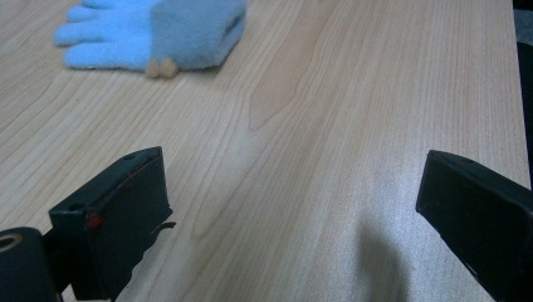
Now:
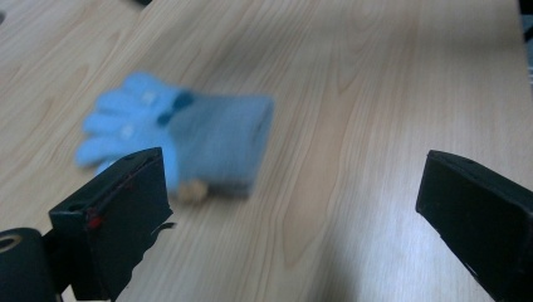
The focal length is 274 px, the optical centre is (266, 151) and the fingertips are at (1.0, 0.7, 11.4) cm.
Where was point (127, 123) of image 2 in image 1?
[109, 12]
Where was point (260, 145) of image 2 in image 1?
[236, 32]
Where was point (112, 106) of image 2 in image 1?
[97, 3]
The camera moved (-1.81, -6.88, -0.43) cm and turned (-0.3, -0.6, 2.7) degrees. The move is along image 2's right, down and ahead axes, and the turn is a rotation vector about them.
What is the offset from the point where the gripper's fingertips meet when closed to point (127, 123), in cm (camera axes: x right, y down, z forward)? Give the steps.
Same point in image 1: (109, 12)
Lens distortion: small
Without the rotation = (109, 12) rotated by (0.3, 0.6, -2.7) degrees = (106, 19)
Parallax in y = 19 - 123 = -104 px
Pixels from centre = 19 - 151 = -132 px
Depth = (focal length · move down - pixels from centre · move ahead) / parallax = (274 · (-6.88) - (-132) · (-0.43)) / (-104) = (-1885.12 - 56.76) / (-104) = -1941.88 / (-104) = 18.7 cm
Right of the camera = (x - centre x) · depth / focal length = (127 - 266) · 18.7 / 274 = -9.5 cm
Down from the camera = (y - centre y) · depth / focal length = (123 - 151) · 18.7 / 274 = -1.9 cm
From the fingertips = (right, down, depth) - fingertips = (-9.5, -1.9, 18.7) - (1.0, 0.7, 11.4) = (-10.5, -2.6, 7.3) cm
Is that point where the fingertips would close? no
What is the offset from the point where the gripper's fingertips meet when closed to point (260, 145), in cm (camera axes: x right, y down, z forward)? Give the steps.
Same point in image 1: (236, 32)
Lens distortion: small
Without the rotation = (236, 32) rotated by (0.3, 0.6, -2.7) degrees = (233, 32)
Parallax in y = 32 - 145 = -113 px
Pixels from centre = 32 - 151 = -119 px
Depth = (focal length · move down - pixels from centre · move ahead) / parallax = (274 · (-6.88) - (-119) · (-0.43)) / (-113) = (-1885.12 - 51.17) / (-113) = -1936.29 / (-113) = 17.1 cm
Right of the camera = (x - centre x) · depth / focal length = (260 - 266) · 17.1 / 274 = -0.4 cm
Down from the camera = (y - centre y) · depth / focal length = (145 - 151) · 17.1 / 274 = -0.4 cm
From the fingertips = (right, down, depth) - fingertips = (-0.4, -0.4, 17.1) - (1.0, 0.7, 11.4) = (-1.4, -1.1, 5.7) cm
Is that point where the fingertips would close? no
